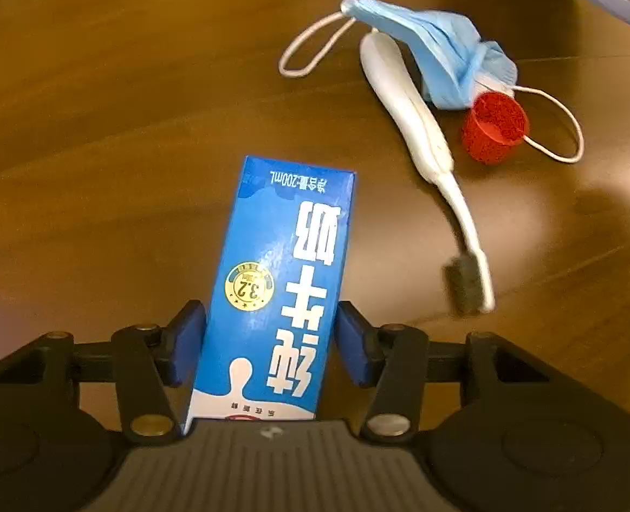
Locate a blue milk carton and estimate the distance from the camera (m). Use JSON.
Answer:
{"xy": [281, 279], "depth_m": 0.142}

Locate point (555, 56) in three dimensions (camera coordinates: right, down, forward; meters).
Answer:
(0.182, -0.139, 0.233)

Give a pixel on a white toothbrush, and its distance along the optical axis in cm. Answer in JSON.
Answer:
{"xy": [422, 138], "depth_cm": 19.6}

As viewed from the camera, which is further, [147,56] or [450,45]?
[147,56]

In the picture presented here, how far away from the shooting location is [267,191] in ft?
0.497

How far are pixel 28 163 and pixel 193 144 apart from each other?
0.388ft

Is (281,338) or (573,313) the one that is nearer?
(281,338)

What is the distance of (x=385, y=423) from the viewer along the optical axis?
67 millimetres

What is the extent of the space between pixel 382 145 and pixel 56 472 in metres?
0.203

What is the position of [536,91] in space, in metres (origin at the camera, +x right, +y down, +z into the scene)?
(0.146, -0.101, 0.217)

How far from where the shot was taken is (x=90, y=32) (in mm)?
241

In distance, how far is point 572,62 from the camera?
23.2cm

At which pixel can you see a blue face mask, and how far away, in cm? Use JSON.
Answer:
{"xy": [439, 46], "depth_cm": 17.3}

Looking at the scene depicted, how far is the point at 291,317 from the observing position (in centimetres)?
13.9

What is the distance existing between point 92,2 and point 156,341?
0.313 metres

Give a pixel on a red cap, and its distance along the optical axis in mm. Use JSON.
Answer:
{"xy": [493, 128], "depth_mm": 203}

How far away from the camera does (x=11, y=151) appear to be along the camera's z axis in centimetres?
21.3

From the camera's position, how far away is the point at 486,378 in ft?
0.254

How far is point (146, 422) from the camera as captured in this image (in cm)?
6.2

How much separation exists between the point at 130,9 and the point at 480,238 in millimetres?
293

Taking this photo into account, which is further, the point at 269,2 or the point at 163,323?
the point at 269,2
